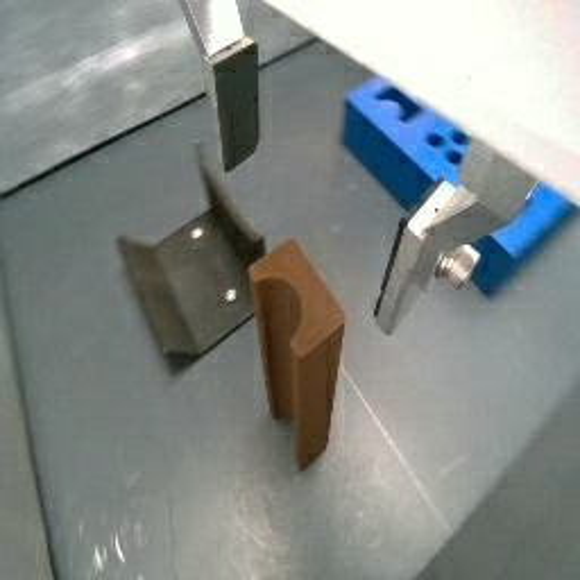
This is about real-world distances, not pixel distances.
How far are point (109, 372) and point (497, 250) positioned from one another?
1.194ft

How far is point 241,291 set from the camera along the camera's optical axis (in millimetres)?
354

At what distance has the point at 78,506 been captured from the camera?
0.911 ft

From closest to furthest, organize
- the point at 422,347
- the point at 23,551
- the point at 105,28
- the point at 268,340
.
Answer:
1. the point at 268,340
2. the point at 23,551
3. the point at 422,347
4. the point at 105,28

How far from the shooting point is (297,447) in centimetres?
24.6

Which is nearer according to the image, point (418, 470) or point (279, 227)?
point (418, 470)

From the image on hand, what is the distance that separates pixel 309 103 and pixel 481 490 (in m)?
0.41

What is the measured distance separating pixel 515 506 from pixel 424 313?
0.14m

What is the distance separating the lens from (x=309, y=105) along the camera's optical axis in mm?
495

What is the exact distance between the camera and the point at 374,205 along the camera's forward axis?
1.336 ft

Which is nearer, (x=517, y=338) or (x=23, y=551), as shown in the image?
(x=23, y=551)

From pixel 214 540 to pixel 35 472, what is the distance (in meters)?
0.15

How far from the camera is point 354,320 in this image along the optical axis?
34.2cm

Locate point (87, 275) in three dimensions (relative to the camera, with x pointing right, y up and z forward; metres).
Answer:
(-0.211, 0.014, 0.380)

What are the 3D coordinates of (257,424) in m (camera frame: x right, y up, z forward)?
(-0.022, -0.084, 0.301)

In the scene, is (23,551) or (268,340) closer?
(268,340)

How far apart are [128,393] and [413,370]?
257 mm

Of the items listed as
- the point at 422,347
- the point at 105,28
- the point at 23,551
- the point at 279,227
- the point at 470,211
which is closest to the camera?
the point at 470,211

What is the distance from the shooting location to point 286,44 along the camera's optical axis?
550 millimetres

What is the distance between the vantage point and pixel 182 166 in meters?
0.45

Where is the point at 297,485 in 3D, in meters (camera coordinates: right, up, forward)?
(0.011, -0.114, 0.279)

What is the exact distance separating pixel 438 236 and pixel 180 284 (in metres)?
0.30

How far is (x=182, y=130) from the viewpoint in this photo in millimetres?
483
